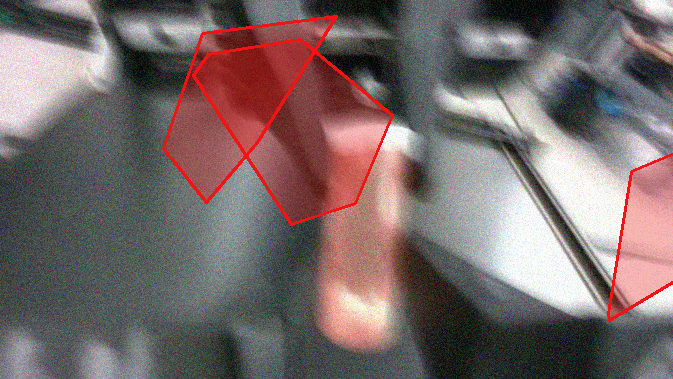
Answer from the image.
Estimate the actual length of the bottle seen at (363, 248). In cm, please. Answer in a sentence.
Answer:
End to end, the bottle seen at (363, 248) spans about 6.7 centimeters.
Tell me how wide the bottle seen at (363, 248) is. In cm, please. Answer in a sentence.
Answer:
The breadth of the bottle seen at (363, 248) is about 2.2 centimeters.
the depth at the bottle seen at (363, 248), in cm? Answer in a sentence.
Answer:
In camera coordinates, the bottle seen at (363, 248) has a depth of 9.9 centimeters.
